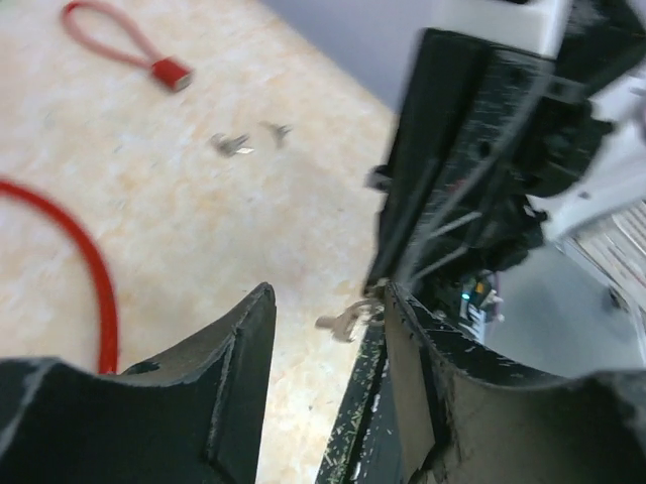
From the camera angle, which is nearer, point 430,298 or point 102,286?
point 102,286

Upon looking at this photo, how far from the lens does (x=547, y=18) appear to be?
0.171 meters

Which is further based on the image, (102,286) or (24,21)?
(24,21)

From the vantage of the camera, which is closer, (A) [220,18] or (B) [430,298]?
(B) [430,298]

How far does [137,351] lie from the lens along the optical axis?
0.298m

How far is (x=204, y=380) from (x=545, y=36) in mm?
190

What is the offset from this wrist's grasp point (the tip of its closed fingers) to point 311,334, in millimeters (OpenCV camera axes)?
(-17, 70, 235)

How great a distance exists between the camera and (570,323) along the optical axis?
0.641 m

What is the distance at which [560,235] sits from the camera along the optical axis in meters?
0.409

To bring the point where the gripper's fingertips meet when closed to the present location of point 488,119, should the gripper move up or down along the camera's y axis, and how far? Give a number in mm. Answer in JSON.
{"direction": "up", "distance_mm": 73}

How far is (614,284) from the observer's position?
2.598ft

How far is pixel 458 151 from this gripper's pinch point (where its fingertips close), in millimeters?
87

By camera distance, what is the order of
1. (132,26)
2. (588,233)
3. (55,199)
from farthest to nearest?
(588,233) → (132,26) → (55,199)

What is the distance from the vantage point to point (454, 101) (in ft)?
0.577

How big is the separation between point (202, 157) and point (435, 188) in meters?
0.311

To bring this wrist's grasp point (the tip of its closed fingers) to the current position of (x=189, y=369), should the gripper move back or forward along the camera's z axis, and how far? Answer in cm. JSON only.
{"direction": "back", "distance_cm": 7.7}

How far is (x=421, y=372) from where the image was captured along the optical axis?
3.45 inches

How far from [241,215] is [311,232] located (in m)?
0.082

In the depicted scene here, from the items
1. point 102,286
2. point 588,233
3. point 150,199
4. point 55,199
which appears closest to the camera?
point 102,286

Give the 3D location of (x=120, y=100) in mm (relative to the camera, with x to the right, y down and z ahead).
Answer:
(-212, -145, 399)

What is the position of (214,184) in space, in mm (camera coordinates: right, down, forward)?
(-118, -61, 409)

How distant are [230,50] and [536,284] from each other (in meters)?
0.589

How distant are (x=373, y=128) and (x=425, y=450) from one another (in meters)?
0.586

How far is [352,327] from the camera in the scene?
185 mm

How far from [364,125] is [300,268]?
30.0cm

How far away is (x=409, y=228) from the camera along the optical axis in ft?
0.568

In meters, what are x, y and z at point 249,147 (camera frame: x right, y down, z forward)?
(-0.092, -0.111, 0.461)
